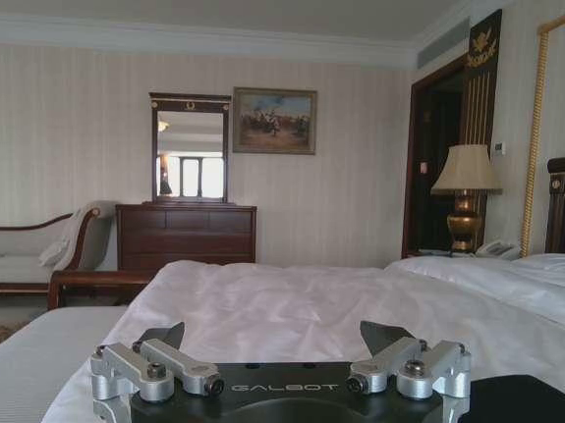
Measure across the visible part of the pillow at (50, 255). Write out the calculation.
Actual size ~ 25.1 cm
Endpoints: (41, 265), (65, 241)
Apparent size = sqrt((65 - 41)**2 + (265 - 241)**2) = 34 px
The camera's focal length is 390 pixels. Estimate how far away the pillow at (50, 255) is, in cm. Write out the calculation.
Depth = focal length * actual size / apparent size = 390 * 25.1 / 34 = 287.9 cm
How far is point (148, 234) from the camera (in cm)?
319.5
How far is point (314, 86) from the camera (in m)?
3.711
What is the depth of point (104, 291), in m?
3.415
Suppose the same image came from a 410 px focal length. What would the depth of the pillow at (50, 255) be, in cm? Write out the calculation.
Depth = focal length * actual size / apparent size = 410 * 25.1 / 34 = 302.7 cm
